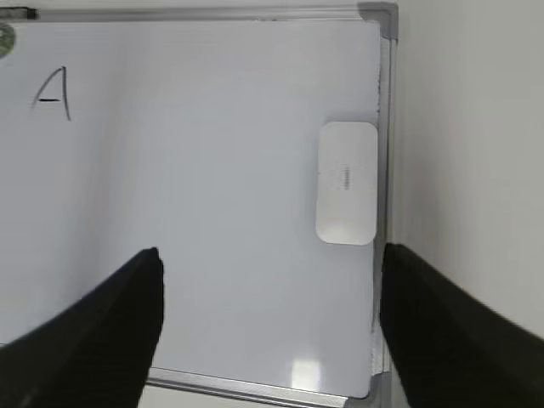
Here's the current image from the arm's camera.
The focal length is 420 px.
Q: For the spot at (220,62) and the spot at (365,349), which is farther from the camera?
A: the spot at (220,62)
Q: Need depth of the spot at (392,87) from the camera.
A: about 46.7 centimeters
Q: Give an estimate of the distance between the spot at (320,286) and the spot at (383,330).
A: about 31.5 centimeters
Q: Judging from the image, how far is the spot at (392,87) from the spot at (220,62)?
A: about 20.6 centimeters
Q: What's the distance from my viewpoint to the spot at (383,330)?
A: about 11.7 centimeters
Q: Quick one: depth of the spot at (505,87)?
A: about 45.0 centimeters
